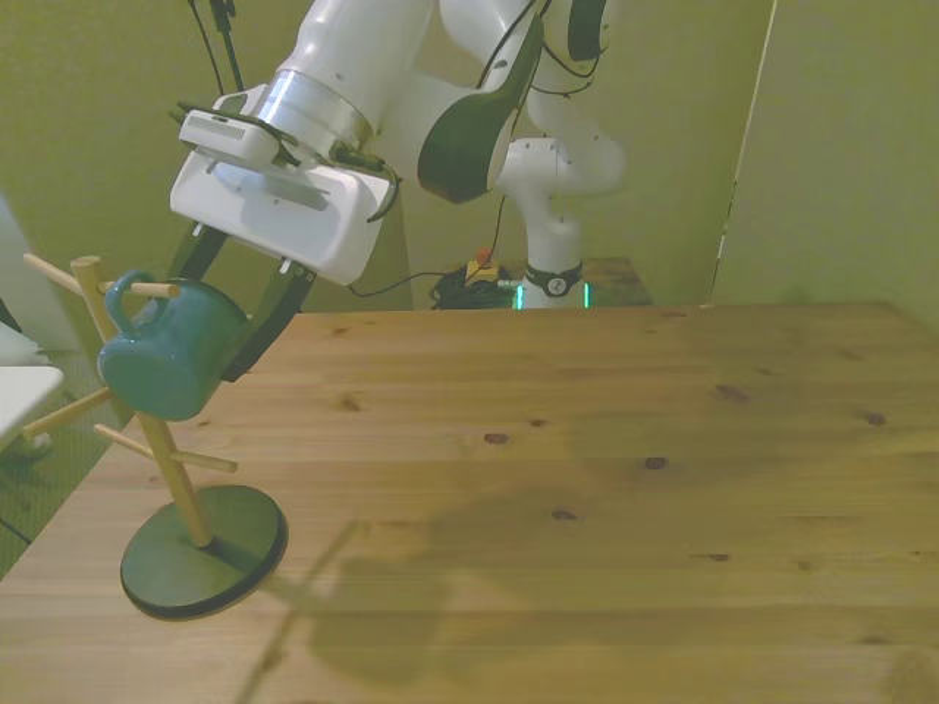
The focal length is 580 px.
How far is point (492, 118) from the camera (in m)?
0.496
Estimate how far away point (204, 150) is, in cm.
47.1
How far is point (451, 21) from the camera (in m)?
0.639
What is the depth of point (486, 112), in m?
0.493
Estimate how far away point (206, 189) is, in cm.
45.9
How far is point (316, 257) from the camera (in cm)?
39.5
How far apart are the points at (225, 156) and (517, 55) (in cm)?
29.2
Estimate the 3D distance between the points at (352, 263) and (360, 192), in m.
0.048
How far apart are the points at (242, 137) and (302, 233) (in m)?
0.110
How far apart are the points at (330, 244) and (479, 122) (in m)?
0.186
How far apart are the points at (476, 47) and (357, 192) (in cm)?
33.8
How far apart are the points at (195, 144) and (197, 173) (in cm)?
2.5
